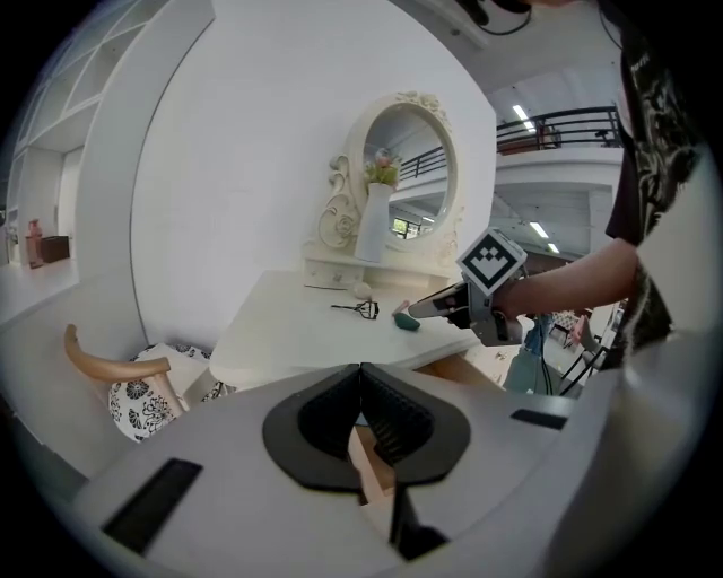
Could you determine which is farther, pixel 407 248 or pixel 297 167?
pixel 407 248

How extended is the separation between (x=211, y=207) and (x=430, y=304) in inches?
26.13

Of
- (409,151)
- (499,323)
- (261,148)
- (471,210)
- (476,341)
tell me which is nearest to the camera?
(499,323)

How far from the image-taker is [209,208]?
1.342 ft

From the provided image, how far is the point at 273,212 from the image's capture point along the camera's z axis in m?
0.487

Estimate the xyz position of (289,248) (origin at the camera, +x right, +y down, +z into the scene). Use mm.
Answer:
(-232, -121, 536)

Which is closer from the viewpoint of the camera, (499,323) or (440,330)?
(499,323)

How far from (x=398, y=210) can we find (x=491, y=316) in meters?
0.569

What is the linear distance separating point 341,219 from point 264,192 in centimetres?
26.3

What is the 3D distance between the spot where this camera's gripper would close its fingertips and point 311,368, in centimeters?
11.4

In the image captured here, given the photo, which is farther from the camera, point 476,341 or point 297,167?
point 297,167

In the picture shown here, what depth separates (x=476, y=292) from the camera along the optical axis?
20.1 cm

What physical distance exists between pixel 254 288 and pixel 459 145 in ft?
3.309

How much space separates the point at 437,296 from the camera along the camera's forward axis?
0.849 feet

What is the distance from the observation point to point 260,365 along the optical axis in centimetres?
17.1

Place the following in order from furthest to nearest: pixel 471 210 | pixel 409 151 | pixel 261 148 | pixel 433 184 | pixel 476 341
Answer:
1. pixel 471 210
2. pixel 433 184
3. pixel 409 151
4. pixel 261 148
5. pixel 476 341

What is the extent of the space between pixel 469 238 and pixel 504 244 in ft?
2.501

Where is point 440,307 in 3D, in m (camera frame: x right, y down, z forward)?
(0.128, 0.036, 0.257)

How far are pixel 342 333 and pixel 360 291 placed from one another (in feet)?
0.591

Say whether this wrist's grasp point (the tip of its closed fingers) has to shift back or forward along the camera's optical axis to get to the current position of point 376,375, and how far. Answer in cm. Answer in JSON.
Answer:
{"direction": "back", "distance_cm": 2.1}

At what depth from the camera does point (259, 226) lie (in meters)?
0.484

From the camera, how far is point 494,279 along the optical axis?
0.179m

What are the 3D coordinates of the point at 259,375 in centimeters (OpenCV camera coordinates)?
(-11.5, 10.4, 16.6)

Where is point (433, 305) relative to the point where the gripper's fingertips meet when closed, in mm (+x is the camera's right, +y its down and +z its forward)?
(112, -20, 154)

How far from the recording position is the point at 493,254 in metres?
0.181

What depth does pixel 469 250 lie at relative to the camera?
20.2 cm

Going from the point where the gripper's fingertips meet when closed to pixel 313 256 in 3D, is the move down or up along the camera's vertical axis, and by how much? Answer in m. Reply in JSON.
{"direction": "up", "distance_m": 0.128}
